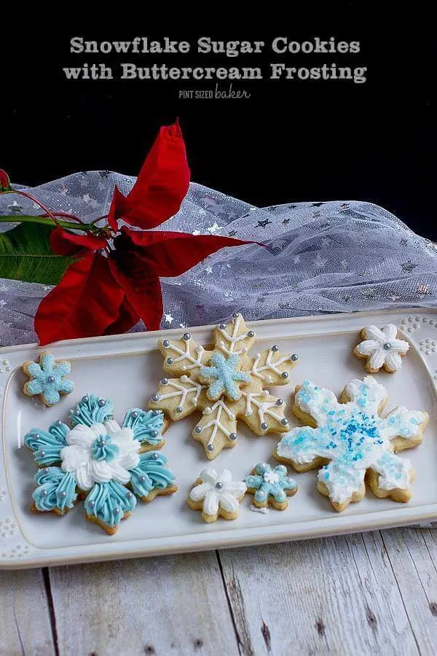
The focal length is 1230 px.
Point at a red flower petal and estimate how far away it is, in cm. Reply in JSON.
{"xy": [171, 248], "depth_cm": 90.4}
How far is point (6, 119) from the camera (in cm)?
114.6
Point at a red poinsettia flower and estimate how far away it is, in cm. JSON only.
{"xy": [127, 254], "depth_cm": 91.2}
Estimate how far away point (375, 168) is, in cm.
116.5
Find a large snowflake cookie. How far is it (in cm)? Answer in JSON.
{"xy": [352, 442], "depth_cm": 88.0}
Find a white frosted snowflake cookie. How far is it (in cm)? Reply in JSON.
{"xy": [382, 348], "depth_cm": 93.6}
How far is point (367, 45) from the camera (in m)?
1.140
